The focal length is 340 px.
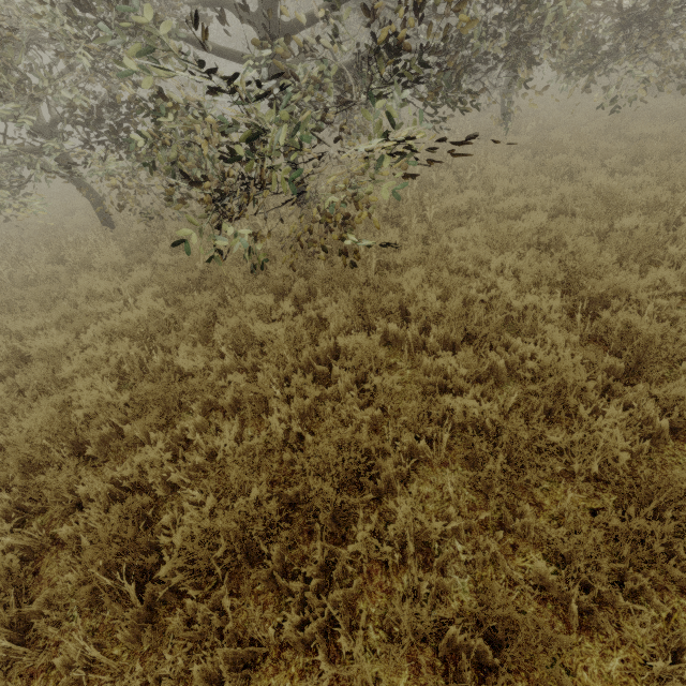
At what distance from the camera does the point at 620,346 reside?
410 centimetres

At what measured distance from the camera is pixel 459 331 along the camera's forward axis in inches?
182

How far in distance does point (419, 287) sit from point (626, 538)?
3.71 meters

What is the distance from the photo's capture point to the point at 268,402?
4.11 m

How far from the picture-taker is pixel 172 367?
5.00 meters

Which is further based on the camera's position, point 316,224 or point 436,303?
point 316,224

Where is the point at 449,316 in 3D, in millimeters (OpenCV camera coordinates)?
(1417, -349, 4559)

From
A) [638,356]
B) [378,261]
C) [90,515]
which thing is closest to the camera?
[90,515]

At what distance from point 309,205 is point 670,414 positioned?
175 inches

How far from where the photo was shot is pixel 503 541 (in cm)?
283

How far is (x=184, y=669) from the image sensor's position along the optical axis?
2.44 meters

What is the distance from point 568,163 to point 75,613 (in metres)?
12.6

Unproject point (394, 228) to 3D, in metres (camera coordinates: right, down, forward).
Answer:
(1.09, -2.40, 7.20)

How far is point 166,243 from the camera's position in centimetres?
832

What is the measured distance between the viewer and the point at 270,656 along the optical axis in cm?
248

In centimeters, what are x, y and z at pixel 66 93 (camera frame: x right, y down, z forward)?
(-514, -464, 639)

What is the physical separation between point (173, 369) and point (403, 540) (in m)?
3.92

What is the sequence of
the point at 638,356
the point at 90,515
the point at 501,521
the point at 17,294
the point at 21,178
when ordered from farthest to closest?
the point at 21,178
the point at 17,294
the point at 638,356
the point at 90,515
the point at 501,521

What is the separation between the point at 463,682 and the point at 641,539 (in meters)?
1.79

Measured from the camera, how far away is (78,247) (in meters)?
8.66

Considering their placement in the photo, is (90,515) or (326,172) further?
(326,172)

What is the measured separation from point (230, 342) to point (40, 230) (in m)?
10.6
